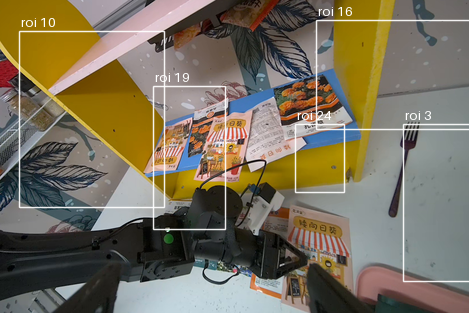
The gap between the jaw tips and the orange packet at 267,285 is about 351 mm.
